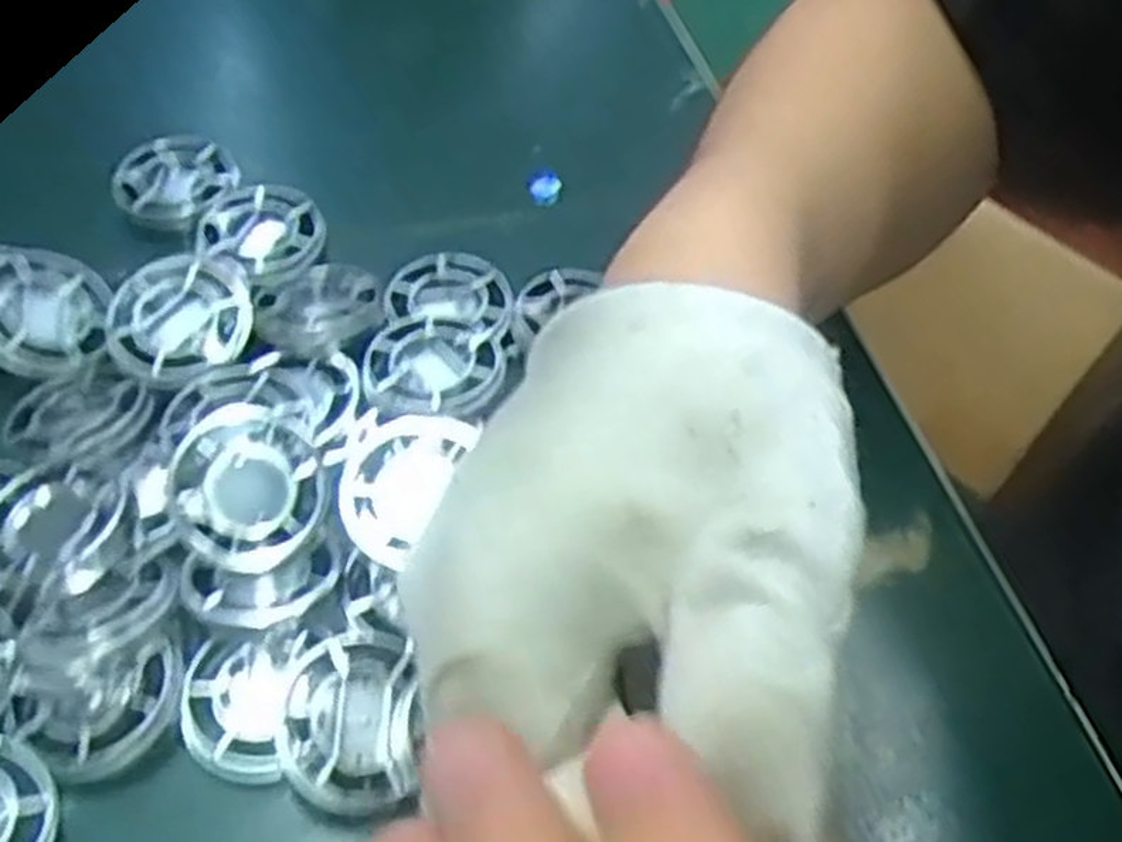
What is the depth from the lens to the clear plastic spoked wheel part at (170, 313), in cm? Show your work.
Edge pixels: (105, 319), (254, 319)
True size across the view ~ 4.3 cm
Size in the image = 254 - 105 = 149 px
Focal length ~ 1110 px
Depth = focal length * true size / size in the image = 1110 * 4.3 / 149 = 32.0 cm
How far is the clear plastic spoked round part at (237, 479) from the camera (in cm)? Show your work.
Edge pixels: (246, 403), (246, 573)
True size across the view ~ 4.3 cm
Size in the image = 573 - 403 = 170 px
Depth = focal length * true size / size in the image = 1110 * 4.3 / 170 = 28.1 cm
